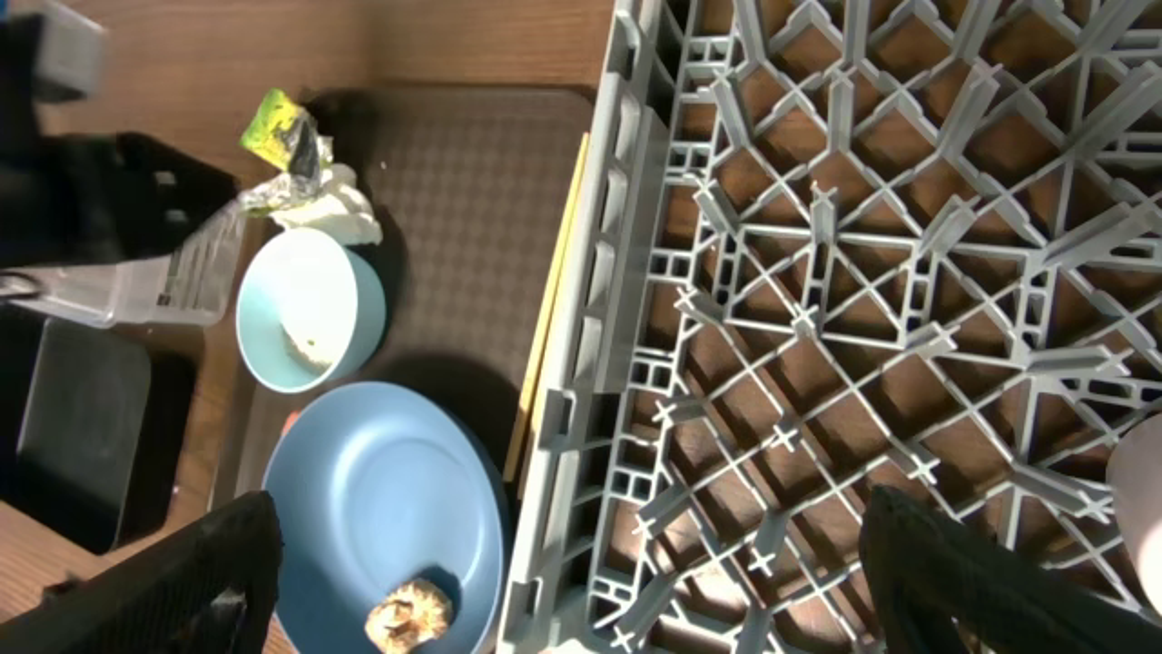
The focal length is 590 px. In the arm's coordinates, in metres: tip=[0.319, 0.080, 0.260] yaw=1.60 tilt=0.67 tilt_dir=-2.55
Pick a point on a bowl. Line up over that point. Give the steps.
Bowl: at (313, 307)
Going straight down, the gripper lands at: (756, 439)
Gap right in the picture ≈ -0.327 m
Gap up in the picture ≈ 0.092 m
Picture right, in the arm's axes = (cos(yaw), sin(yaw)) = (cos(1.60), sin(1.60)) = (-0.029, 1.000)
Picture up, in the arm's axes = (-sin(yaw), cos(yaw)) = (-1.000, -0.029)
Move = gap right × picture right + gap up × picture up = -0.327 × (-0.029, 1.000) + 0.092 × (-1.000, -0.029) = (-0.083, -0.330) m
New position = tip + move = (0.319, 0.080) + (-0.083, -0.330) = (0.236, -0.250) m
Length of the move = √((-0.083)² + (-0.330)²) = 0.340 m
Already lined up (within 0.02 m)? 0.340 ≥ 0.02, so no
